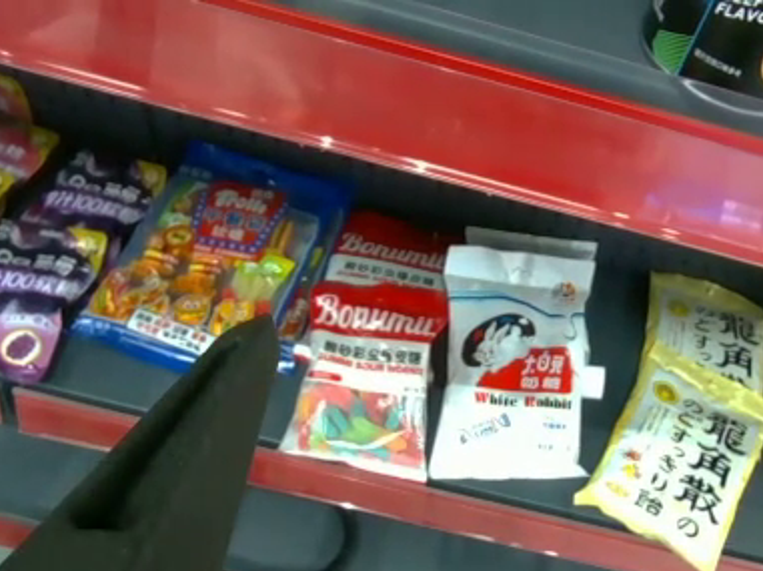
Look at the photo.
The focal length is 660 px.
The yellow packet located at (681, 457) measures 127 mm across.
